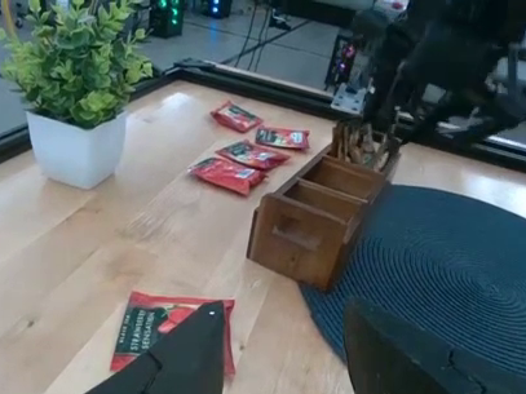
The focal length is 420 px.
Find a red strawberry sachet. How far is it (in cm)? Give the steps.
Position in the image: (281, 137)
Edges: (256, 136), (307, 140)
Span in pixels = √((307 - 256)² + (140 - 136)²) = 51 px
True span ≈ 7.6 cm
Depth = focal length · true span / span in pixels = 420 · 7.6 / 51 = 62.6 cm
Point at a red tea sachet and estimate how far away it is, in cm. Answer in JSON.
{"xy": [237, 118], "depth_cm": 62.3}
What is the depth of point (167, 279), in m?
0.330
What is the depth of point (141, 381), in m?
0.064
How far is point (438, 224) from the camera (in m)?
0.465
